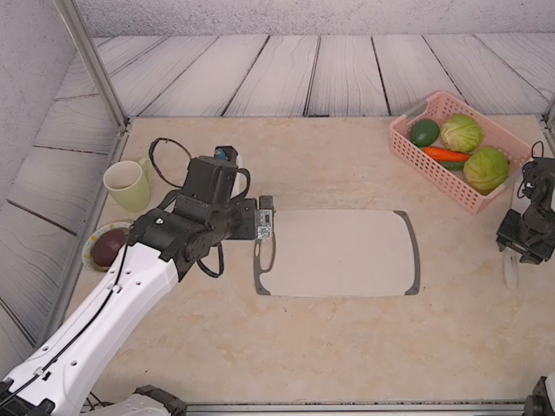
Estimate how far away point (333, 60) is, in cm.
113.4
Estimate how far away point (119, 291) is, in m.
0.48
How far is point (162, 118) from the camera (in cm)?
125.9
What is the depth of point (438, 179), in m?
1.06
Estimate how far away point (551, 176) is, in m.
0.73
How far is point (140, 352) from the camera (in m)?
0.85
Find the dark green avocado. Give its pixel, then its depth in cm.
(424, 132), 115.0 cm
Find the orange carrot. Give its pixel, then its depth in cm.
(441, 155), 111.6 cm
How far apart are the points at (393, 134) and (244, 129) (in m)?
0.40
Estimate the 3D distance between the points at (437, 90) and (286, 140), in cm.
41.7
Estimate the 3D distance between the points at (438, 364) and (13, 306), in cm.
78.1
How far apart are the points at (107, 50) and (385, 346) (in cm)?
91.8
